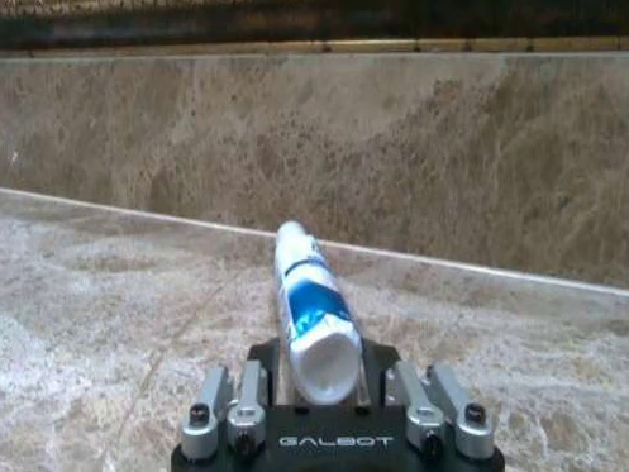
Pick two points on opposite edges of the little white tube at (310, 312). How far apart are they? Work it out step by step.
Actual span ≈ 3.9 cm
Opposite edges: (280, 319), (348, 305)
Apparent span = sqrt((348 - 280)^2 + (319 - 305)^2) = 69 px
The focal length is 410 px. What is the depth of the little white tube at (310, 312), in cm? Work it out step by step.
Depth = focal length * actual span / apparent span = 410 * 3.9 / 69 = 23.2 cm
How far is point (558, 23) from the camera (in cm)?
26.7
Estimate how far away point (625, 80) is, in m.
0.260
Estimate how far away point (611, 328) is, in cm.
25.7
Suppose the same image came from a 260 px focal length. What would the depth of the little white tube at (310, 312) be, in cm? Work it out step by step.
Depth = focal length * actual span / apparent span = 260 * 3.9 / 69 = 14.7 cm
